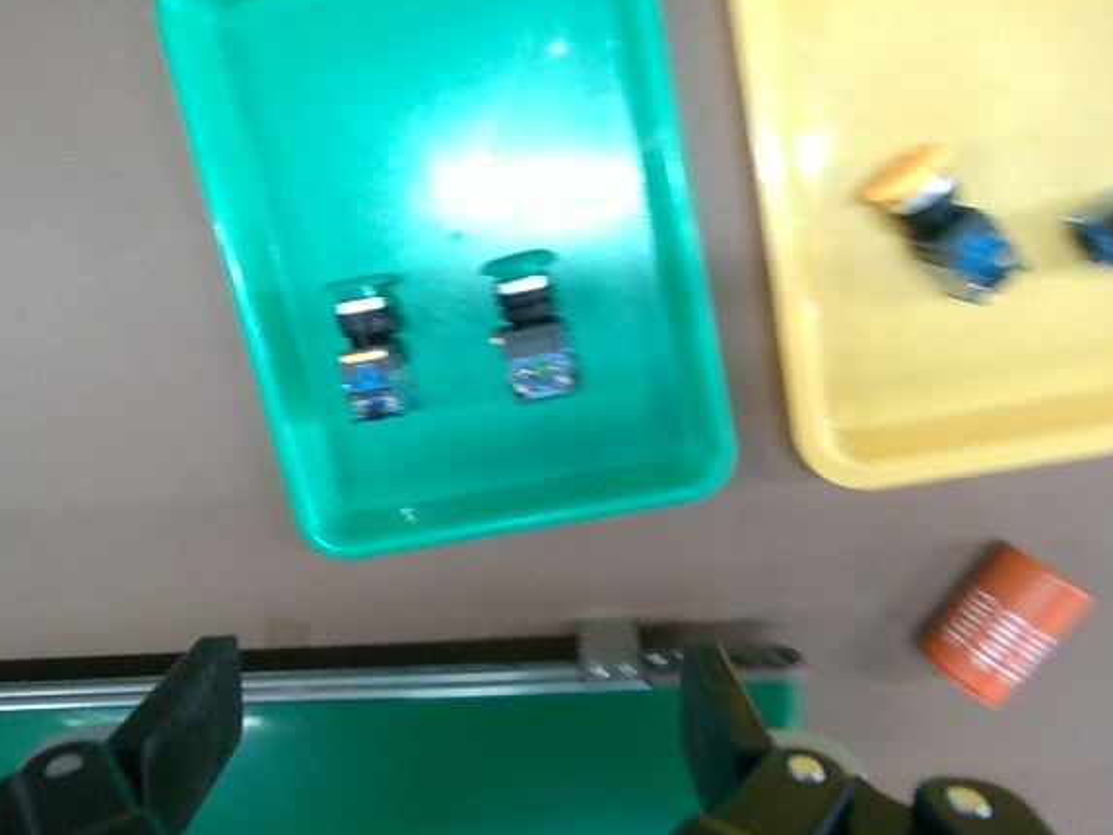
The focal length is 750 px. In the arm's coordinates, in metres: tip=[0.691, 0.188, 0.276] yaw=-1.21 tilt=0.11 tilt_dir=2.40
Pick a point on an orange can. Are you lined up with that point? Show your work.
Orange can: pixel (1005, 624)
Going straight down, the gripper lands at: (542, 411)
Gap right in the picture ≈ 0.249 m
Gap up in the picture ≈ -0.109 m
Picture right, in the arm's axes = (cos(yaw), sin(yaw)) = (cos(-1.21), sin(-1.21)) = (0.353, -0.936)
Picture up, in the arm's axes = (-sin(yaw), cos(yaw)) = (0.936, 0.353)
Move = gap right × picture right + gap up × picture up = 0.249 × (0.353, -0.936) + (-0.109) × (0.936, 0.353) = (-0.014, -0.272) m
Goal = tip + move = (0.691, 0.188) + (-0.014, -0.272) = (0.677, -0.084) m
Length of the move = √((-0.014)² + (-0.272)²) = 0.272 m
Lined up (within 0.02 m)? 0.272 ≥ 0.02, so no
